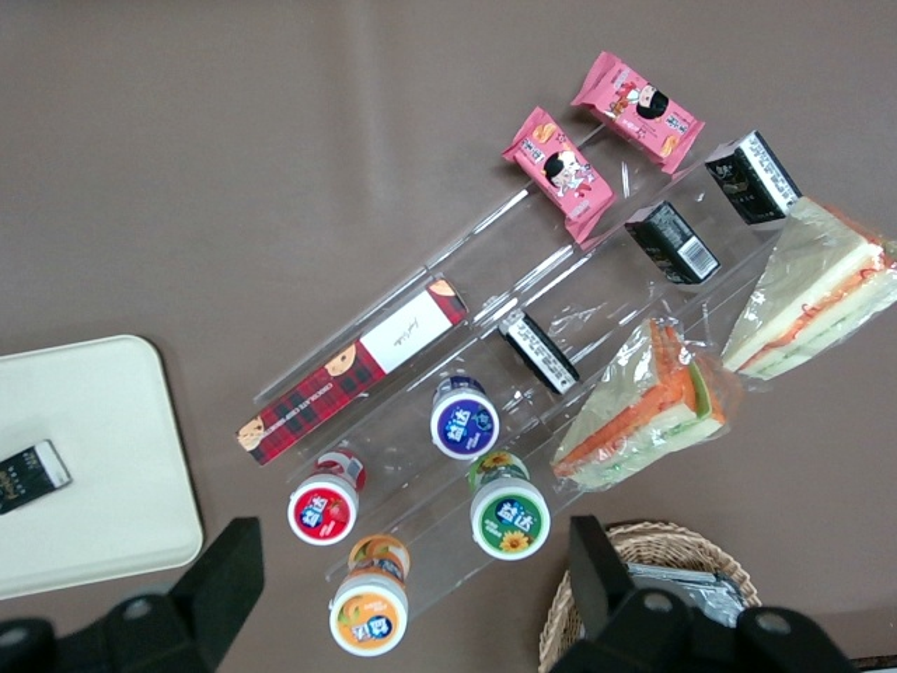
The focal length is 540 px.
With sorted(objs, key=lambda o: -o.x), would the similar wedge seen at (645, 408) appear before or after a detection at the image's centre column?
before

Name the side of the sandwich seen at (815, 293) where the similar wedge seen at (645, 408) isn't, left or right.
right

Which vertical rule-of-thirds line is the sandwich seen at (815, 293) nearer to: left or right?
right

